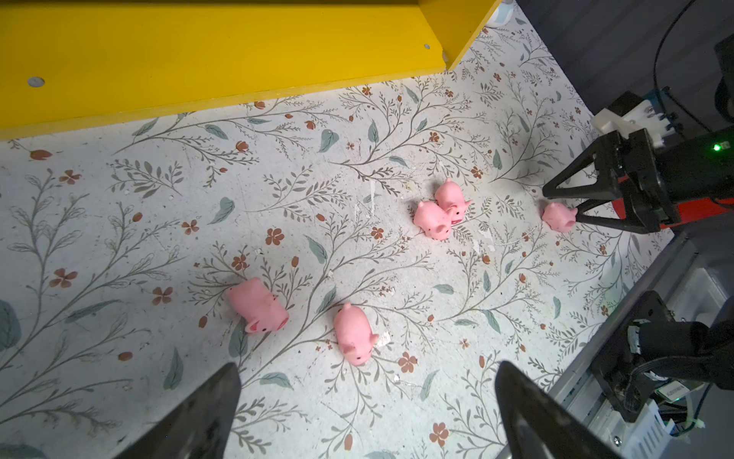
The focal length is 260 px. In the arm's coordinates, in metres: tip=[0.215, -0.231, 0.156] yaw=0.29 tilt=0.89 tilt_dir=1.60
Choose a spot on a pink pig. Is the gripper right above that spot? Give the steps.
Pink pig: at (253, 301)
Going straight down, the gripper lands at: (312, 357)
Error right in the picture ≈ -0.051 m
Error up in the picture ≈ 0.038 m
Picture right, in the arm's axes = (cos(yaw), sin(yaw)) = (cos(0.29), sin(0.29)) = (0.958, 0.286)
Picture up, in the arm's axes = (-sin(yaw), cos(yaw)) = (-0.286, 0.958)
Move = error right × picture right + error up × picture up = -0.051 × (0.958, 0.286) + 0.038 × (-0.286, 0.958) = (-0.060, 0.022) m
Goal = tip + move = (0.215, -0.231) + (-0.060, 0.022) = (0.155, -0.209) m
Length of the move = √((-0.060)² + 0.022²) = 0.064 m
Lined up (within 0.02 m)? 0.064 ≥ 0.02, so no
